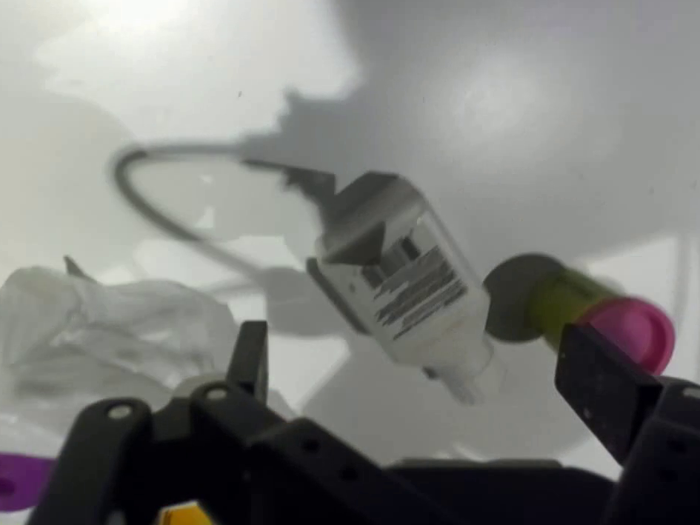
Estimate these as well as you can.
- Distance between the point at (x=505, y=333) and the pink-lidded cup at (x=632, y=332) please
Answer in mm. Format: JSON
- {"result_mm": 65}
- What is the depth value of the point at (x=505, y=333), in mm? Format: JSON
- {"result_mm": 314}
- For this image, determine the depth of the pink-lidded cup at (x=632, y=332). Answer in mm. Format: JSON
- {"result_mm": 270}
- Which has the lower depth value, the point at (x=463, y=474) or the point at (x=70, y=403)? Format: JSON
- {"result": "point at (x=463, y=474)"}
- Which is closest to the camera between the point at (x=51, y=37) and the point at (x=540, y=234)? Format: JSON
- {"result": "point at (x=51, y=37)"}
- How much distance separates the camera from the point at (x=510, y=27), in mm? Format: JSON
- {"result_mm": 248}
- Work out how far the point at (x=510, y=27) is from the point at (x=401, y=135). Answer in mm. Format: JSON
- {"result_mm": 66}
